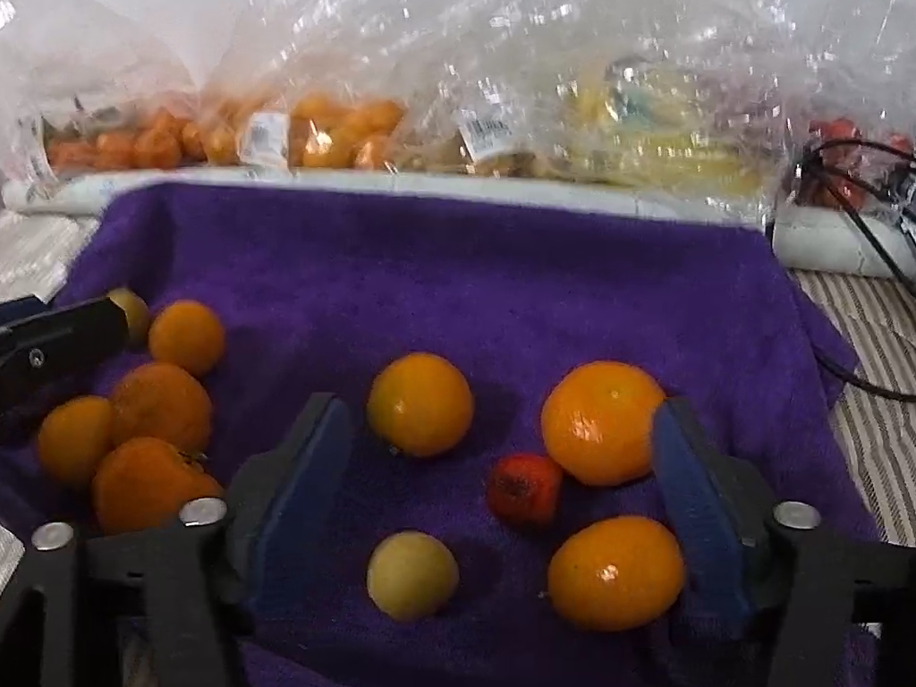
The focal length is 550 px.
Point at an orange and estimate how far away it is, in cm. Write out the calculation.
Location: (596, 421)
Edge pixels: (586, 484), (611, 361)
Size in pixels = √((611 − 586)² + (484 − 361)²) = 126 px
Actual size ≈ 3.9 cm
Depth = focal length × actual size ÷ size in pixels = 550 × 3.9 ÷ 126 = 17.0 cm
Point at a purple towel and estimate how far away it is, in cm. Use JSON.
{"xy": [322, 288], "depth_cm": 25.3}
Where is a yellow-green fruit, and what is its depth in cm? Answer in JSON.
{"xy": [411, 575], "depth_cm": 12.8}
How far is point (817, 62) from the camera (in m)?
0.245
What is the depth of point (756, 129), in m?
0.225
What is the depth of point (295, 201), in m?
0.268
